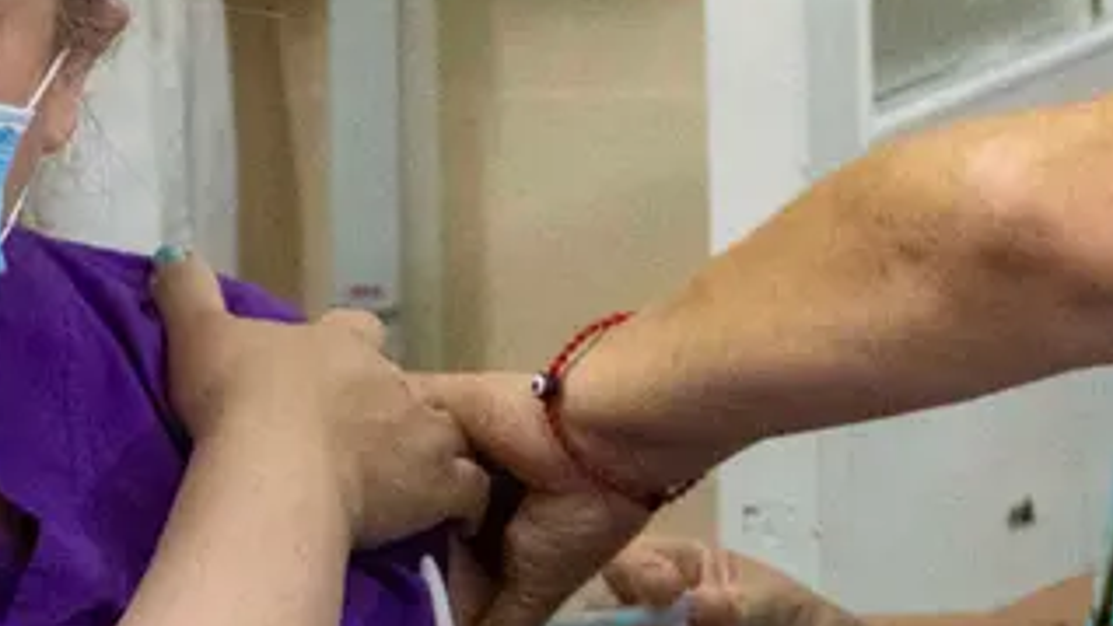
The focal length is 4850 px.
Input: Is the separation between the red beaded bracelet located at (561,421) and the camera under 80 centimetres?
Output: No
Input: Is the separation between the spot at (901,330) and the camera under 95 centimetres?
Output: No
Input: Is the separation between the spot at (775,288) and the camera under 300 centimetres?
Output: Yes
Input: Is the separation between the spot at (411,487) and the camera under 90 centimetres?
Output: No
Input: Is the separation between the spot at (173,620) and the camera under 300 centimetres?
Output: Yes
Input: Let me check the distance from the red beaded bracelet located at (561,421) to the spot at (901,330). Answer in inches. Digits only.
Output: 8.4
